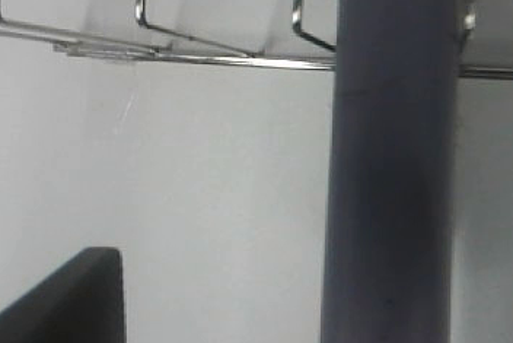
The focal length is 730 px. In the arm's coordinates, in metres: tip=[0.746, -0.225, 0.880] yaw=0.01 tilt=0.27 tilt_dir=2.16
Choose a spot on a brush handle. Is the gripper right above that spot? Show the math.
Brush handle: at (395, 149)
Where the gripper would land: (352, 220)
Offset right in the image ≈ 0.009 m
Offset up in the image ≈ 0.016 m
Image right, in the arm's axes = (cos(yaw), sin(yaw)) = (cos(0.01), sin(0.01)) = (1.000, 0.010)
Image up, in the arm's axes = (-sin(yaw), cos(yaw)) = (-0.010, 1.000)
Move = offset right * image right + offset up * image up = 0.009 * (1.000, 0.010) + 0.016 * (-0.010, 1.000) = (0.009, 0.016) m
Target = tip + move = (0.746, -0.225) + (0.009, 0.016) = (0.755, -0.209) m
Length of the move = sqrt(0.009^2 + 0.016^2) = 0.018 m
Lined up (within 0.02 m)? 0.018 < 0.02, so yes
